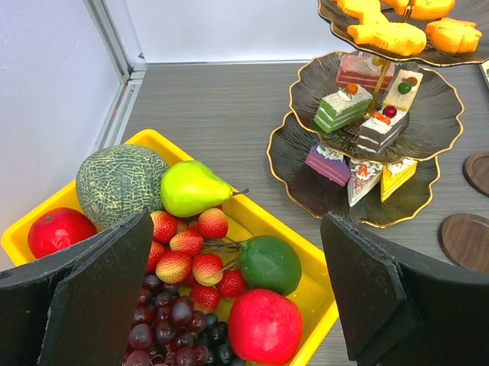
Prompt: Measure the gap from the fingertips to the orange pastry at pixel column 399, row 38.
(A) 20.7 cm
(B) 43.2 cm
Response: A

